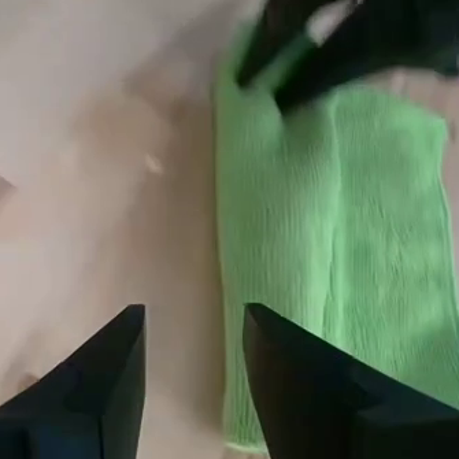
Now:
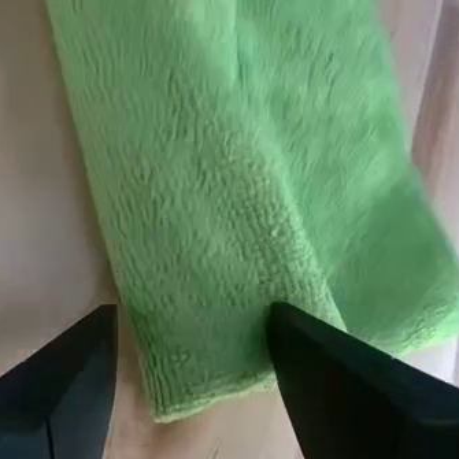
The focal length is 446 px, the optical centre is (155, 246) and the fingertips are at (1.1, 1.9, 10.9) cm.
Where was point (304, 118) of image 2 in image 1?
[381, 267]
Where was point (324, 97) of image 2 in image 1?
[397, 254]
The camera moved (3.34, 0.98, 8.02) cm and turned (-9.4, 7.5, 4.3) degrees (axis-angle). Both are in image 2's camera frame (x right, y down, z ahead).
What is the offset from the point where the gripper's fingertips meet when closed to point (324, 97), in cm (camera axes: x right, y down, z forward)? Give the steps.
Same point in image 1: (397, 254)
Lens distortion: small
Without the rotation = (397, 254) rotated by (9.4, -7.5, -4.3) degrees = (326, 167)
Parallax in y = 167 - 97 = 70 px
Pixels from centre = 167 - 246 = -79 px
Depth = (focal length · move down - pixels from centre · move ahead) / parallax = (446 · 0.98 - (-79) · 8.02) / 70 = (437.08 - (-633.58)) / 70 = 1070.66 / 70 = 15.3 cm
Right of the camera = (x - centre x) · depth / focal length = (324 - 155) · 15.3 / 446 = 5.8 cm
Down from the camera = (y - centre y) · depth / focal length = (97 - 246) · 15.3 / 446 = -5.1 cm
From the fingertips = (right, down, depth) - fingertips = (5.8, -5.1, 15.3) - (1.1, 1.9, 10.9) = (4.7, -7.0, 4.4) cm
Would the fingertips close on that exact spot? no
